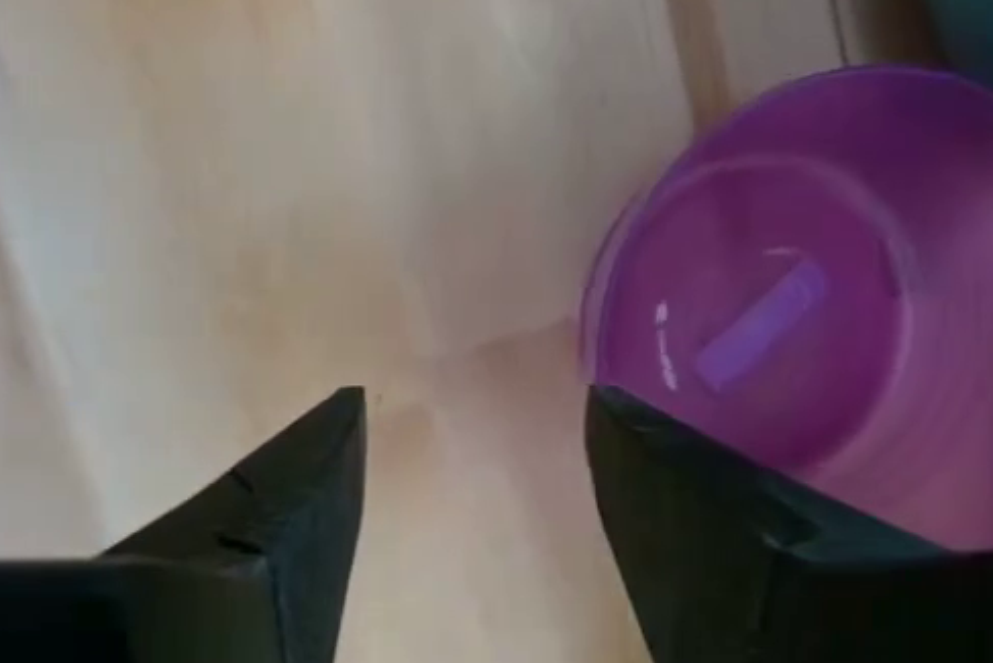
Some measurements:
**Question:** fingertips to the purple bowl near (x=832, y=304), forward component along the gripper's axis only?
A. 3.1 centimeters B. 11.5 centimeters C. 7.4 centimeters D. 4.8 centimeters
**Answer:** C. 7.4 centimeters

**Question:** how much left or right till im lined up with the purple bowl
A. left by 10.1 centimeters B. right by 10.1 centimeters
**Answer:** B. right by 10.1 centimeters

